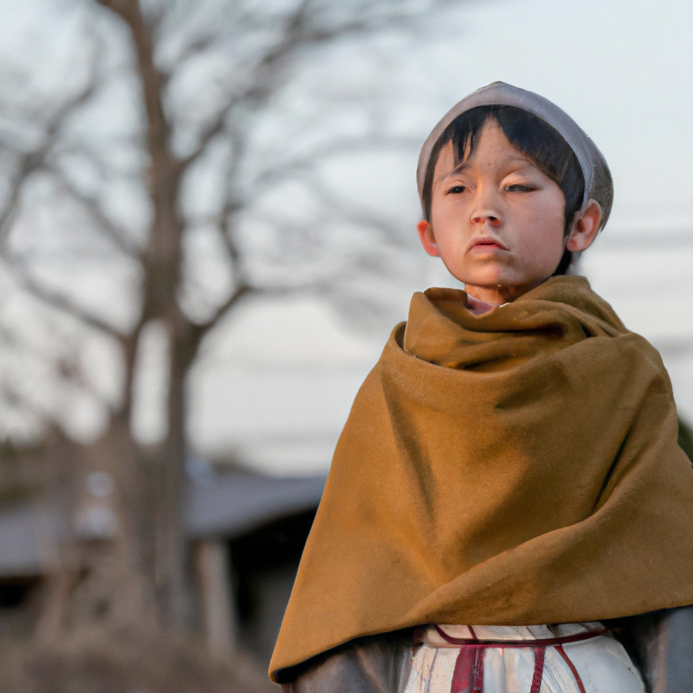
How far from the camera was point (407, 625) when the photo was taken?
1.31 metres

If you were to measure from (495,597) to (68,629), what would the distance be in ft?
37.8

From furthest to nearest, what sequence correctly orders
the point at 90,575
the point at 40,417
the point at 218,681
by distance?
the point at 90,575, the point at 40,417, the point at 218,681

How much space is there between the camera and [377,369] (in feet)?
5.03

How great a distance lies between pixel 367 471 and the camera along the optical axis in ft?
4.80

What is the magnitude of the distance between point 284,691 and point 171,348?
955cm

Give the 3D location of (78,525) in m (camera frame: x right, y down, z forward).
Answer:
(-5.08, 3.40, 16.78)

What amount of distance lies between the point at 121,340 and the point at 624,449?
32.8 feet

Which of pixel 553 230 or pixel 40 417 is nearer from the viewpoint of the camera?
pixel 553 230

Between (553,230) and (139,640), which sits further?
(139,640)

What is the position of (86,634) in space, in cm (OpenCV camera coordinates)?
(-296, 327, 1005)

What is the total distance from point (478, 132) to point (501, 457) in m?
0.57

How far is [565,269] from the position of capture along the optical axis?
163 centimetres

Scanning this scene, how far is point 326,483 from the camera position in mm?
1566

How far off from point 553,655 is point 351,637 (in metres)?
0.30

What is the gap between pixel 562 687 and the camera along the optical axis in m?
1.29

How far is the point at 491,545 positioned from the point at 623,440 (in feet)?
0.92

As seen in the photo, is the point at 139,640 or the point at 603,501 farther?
the point at 139,640

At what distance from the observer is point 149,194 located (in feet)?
34.7

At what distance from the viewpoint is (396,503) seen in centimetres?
140

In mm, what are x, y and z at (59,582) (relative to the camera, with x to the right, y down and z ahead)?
(-4964, 4085, 15305)

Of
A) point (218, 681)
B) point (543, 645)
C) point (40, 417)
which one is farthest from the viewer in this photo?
point (40, 417)

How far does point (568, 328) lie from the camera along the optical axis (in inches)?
56.3
